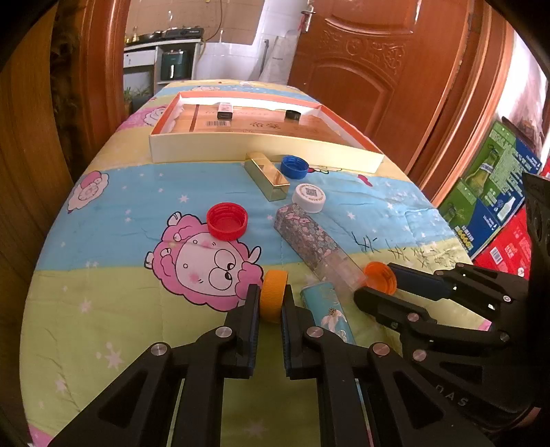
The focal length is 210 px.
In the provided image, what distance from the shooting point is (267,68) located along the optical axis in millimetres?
1316

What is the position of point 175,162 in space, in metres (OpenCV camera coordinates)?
(-0.103, -0.078, 0.203)

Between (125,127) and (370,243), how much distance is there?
388 mm

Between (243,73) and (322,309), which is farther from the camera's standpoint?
(243,73)

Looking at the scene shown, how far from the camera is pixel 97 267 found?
110mm

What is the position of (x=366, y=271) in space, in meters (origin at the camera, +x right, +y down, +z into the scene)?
(0.073, 0.027, 0.149)

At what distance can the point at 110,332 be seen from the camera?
8.8cm

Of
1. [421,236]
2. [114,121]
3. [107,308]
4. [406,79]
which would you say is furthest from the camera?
[406,79]

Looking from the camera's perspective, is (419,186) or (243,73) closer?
(419,186)

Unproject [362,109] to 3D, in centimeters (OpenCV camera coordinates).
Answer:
(36.4, -50.5, 68.5)

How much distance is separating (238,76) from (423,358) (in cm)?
242.0

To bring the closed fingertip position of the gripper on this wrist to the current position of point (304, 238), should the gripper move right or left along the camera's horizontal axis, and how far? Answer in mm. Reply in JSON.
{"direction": "right", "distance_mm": 23}

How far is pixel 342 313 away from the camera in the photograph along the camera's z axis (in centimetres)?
11.9

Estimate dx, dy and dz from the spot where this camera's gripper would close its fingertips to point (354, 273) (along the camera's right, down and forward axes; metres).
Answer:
(0.056, -0.009, 0.002)

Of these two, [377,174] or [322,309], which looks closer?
[322,309]

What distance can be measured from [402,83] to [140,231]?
2.746 ft

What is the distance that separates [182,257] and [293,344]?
0.10 m

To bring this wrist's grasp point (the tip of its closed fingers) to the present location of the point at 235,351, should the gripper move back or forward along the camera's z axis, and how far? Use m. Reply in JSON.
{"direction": "back", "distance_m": 0.057}

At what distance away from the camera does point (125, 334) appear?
0.09 meters

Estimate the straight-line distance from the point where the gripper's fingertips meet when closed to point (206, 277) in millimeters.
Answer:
42

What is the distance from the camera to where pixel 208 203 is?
0.17m

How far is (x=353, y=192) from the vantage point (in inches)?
9.08

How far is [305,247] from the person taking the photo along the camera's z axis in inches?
5.80

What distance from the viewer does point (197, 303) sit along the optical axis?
118mm

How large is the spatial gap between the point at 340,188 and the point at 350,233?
7.0 centimetres

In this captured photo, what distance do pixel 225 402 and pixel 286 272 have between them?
80mm

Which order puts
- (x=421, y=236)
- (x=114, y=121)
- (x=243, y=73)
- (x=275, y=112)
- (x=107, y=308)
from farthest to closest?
1. (x=243, y=73)
2. (x=275, y=112)
3. (x=114, y=121)
4. (x=421, y=236)
5. (x=107, y=308)
